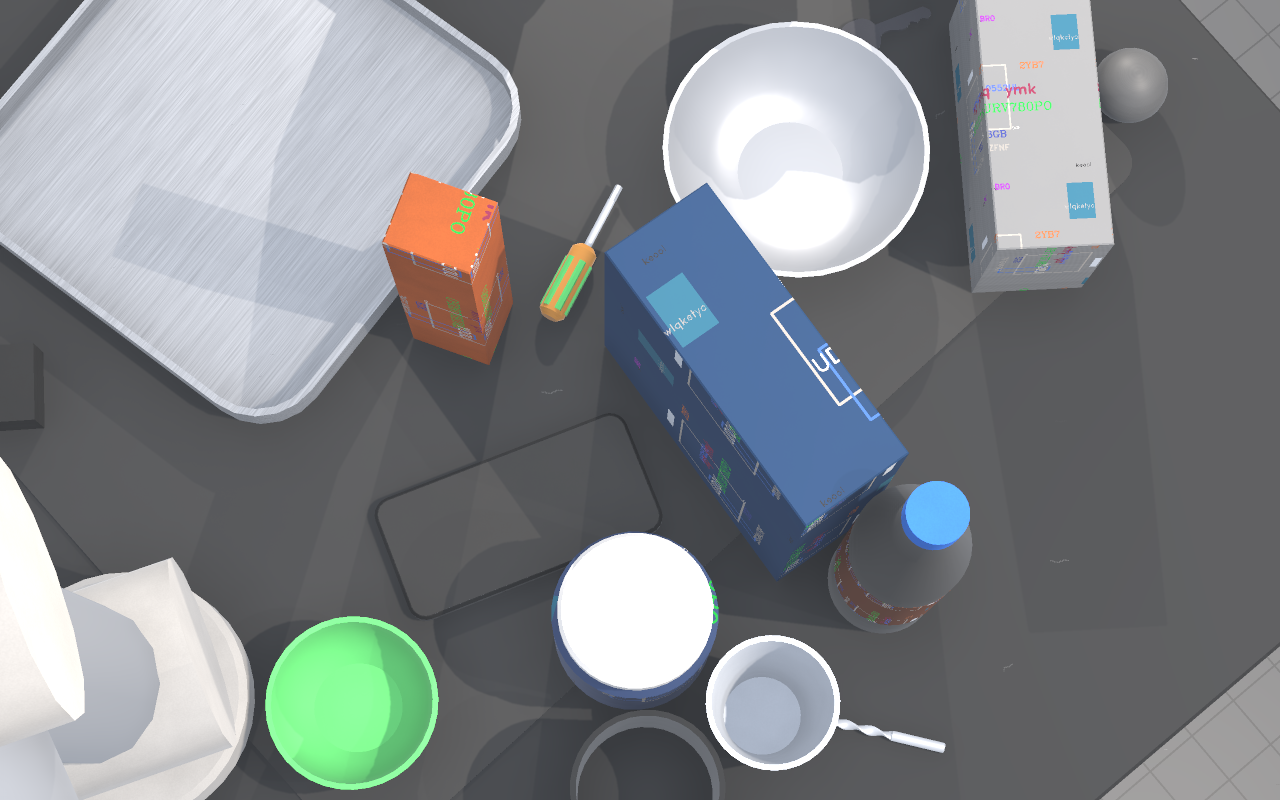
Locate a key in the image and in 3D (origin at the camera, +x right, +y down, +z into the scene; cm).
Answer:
[890,25], at (14.6, -21.9, 139.1)

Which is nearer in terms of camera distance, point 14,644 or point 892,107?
point 14,644

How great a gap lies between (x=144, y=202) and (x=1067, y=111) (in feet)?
1.71

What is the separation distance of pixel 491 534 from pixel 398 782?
5.69 inches

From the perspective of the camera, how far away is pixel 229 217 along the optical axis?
53.60 inches

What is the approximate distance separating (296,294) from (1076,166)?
441 mm

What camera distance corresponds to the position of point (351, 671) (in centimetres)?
130.8

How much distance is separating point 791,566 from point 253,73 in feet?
1.39

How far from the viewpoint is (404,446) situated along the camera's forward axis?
1.34m

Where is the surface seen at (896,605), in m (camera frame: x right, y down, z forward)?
(0.130, 0.104, 1.204)

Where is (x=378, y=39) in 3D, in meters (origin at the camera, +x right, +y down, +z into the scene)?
(-0.152, -0.210, 1.385)

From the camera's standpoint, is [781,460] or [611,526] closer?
[781,460]

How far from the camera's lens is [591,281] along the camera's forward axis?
1.36 meters

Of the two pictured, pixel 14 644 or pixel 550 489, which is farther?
pixel 550 489

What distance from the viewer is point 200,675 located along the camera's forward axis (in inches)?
46.62

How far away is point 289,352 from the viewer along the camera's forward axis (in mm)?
1346

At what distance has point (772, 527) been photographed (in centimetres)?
122.1

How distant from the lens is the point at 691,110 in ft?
4.43
